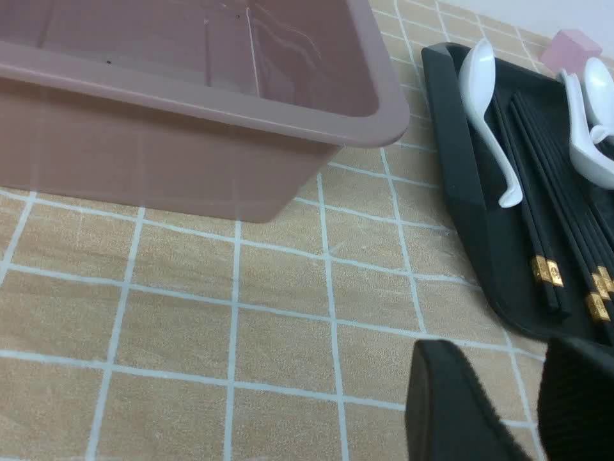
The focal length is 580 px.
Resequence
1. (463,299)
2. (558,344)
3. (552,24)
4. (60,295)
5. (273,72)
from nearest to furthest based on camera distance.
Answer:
(558,344), (60,295), (463,299), (273,72), (552,24)

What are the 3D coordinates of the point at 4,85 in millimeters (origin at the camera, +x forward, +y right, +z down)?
(201, -107, -51)

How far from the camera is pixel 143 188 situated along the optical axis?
0.268 meters

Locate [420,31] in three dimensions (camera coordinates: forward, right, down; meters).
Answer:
(0.541, 0.104, -0.183)

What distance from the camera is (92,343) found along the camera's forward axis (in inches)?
9.09

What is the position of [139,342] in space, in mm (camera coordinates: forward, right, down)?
(239, -70, 47)

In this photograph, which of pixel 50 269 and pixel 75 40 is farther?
pixel 75 40

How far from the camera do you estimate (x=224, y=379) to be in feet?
0.797

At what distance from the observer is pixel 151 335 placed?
0.797 ft

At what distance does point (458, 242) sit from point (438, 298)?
0.053 metres

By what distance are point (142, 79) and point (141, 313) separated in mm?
101

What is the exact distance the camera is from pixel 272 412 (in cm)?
24.1

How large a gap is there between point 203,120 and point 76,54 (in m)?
0.172

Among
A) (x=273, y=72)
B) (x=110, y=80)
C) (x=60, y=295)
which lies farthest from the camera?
(x=273, y=72)

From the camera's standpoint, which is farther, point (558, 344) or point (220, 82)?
point (220, 82)

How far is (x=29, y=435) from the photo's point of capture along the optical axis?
0.656 ft

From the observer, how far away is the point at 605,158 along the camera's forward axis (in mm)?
442

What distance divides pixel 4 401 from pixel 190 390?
2.71 inches

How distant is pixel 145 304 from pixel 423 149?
0.244 m

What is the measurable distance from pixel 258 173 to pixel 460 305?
0.466 feet

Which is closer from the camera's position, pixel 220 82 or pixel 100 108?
pixel 100 108

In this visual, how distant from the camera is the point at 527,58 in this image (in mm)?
592

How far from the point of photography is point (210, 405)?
233 mm
